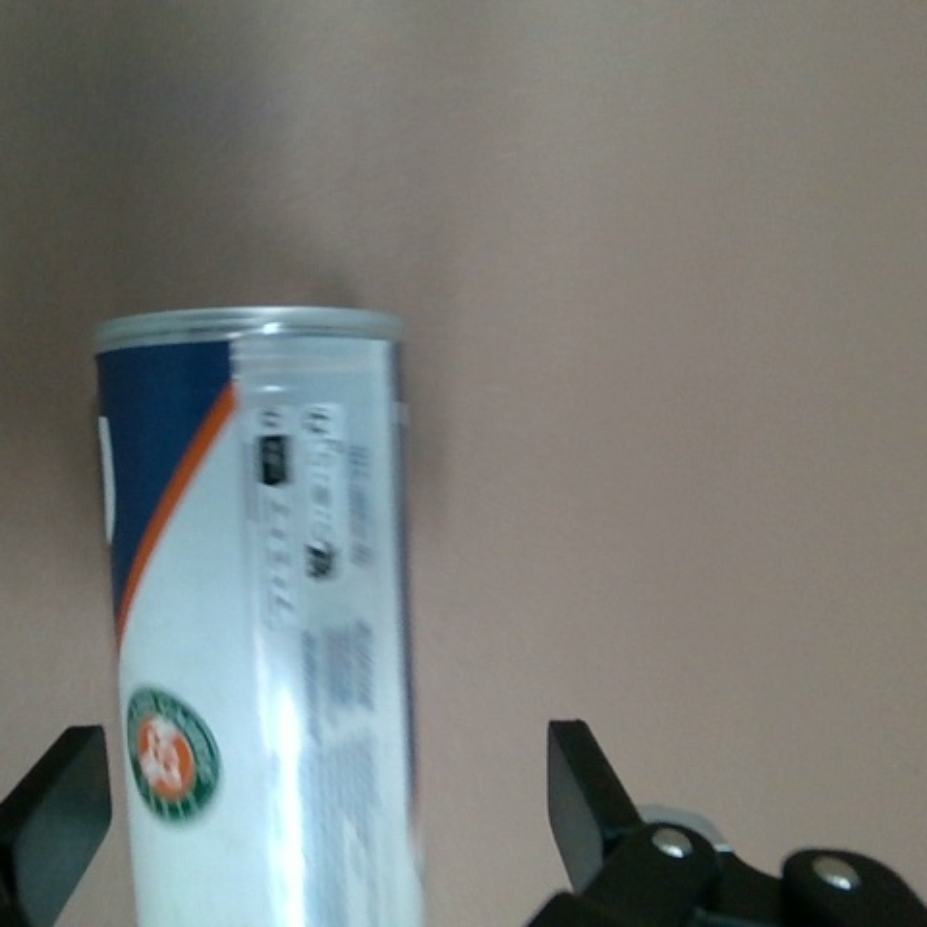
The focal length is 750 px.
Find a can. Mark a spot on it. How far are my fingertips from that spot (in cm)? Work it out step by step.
Where the fingertips would meet: pixel (329, 738), depth ≈ 16.4 cm
Can: pixel (252, 420), depth ≈ 14.1 cm
Forward = object depth - fingertip depth = 14.1 - 16.4 = -2.3 cm
Right of the fingertips ≈ -1.3 cm
Down from the fingertips ≈ -6.8 cm
Distance = √(forward² + right² + down²) = √((-2.3)² + (-1.3)² + (-6.8)²) = 7.3 cm
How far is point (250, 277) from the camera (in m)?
0.219
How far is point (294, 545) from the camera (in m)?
0.144
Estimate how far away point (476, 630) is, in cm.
23.8
